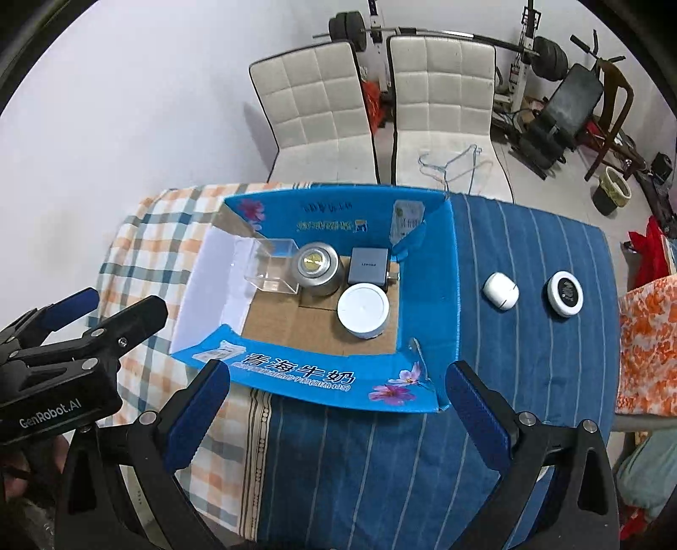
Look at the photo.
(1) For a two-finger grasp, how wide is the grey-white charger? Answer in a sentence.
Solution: To fit around the grey-white charger, the fingers should spread 5.4 cm.
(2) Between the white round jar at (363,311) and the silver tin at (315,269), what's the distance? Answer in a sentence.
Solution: The distance separating the white round jar and the silver tin is roughly 8.8 cm.
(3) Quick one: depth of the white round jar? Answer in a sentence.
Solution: The photo places the white round jar at a depth of 33.9 cm.
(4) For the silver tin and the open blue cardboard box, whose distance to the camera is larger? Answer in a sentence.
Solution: Comparing the open blue cardboard box and the silver tin, the more distant object is the silver tin.
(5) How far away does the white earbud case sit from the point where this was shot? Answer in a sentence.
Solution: Along the camera's viewing axis, the white earbud case is 33.2 cm out.
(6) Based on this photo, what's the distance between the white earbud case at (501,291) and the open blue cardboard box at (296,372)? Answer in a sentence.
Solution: The vector from the white earbud case to the open blue cardboard box has a length of 30.9 cm.
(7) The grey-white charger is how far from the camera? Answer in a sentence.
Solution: The estimated depth of the grey-white charger from the camera is 36.8 cm.
